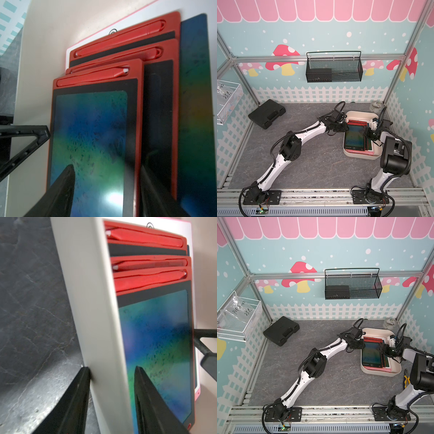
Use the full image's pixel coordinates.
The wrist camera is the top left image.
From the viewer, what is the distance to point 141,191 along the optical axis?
96mm

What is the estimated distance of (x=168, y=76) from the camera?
9.8 cm

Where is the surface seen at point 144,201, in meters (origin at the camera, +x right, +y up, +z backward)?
(0.026, -0.062, -0.089)

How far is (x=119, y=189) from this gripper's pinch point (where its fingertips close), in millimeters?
21

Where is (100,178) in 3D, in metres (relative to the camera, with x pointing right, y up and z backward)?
(-0.008, -0.063, -0.118)

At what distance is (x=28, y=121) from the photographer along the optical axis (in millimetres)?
166

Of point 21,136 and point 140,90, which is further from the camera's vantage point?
point 21,136

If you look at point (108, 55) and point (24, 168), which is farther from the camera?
point (24, 168)

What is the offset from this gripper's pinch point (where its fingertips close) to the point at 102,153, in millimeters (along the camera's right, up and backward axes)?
(-6, 7, -24)

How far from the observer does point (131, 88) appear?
0.107m

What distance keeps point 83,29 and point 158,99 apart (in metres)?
0.149

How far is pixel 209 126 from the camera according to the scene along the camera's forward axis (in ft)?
0.281

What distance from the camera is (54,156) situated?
0.169 m

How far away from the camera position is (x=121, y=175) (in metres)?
0.105

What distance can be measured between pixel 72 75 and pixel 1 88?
1.808 feet

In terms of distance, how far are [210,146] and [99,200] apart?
10.1cm

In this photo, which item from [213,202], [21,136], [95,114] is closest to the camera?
[213,202]

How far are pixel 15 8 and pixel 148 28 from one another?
491 millimetres

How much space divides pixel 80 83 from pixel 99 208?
124 mm

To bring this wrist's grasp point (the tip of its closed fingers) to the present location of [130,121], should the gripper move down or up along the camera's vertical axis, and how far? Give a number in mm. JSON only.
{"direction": "up", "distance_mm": 38}

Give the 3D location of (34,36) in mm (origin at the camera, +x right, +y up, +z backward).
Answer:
(-101, 91, -161)

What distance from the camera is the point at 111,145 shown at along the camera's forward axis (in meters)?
0.115

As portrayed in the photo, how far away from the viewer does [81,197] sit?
0.428ft

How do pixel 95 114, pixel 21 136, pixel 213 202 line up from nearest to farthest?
pixel 213 202
pixel 95 114
pixel 21 136

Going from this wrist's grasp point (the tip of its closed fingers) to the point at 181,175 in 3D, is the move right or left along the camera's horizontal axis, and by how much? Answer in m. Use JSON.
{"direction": "right", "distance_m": 0.054}

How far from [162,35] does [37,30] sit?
15.9 centimetres

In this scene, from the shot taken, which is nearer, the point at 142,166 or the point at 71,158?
the point at 142,166
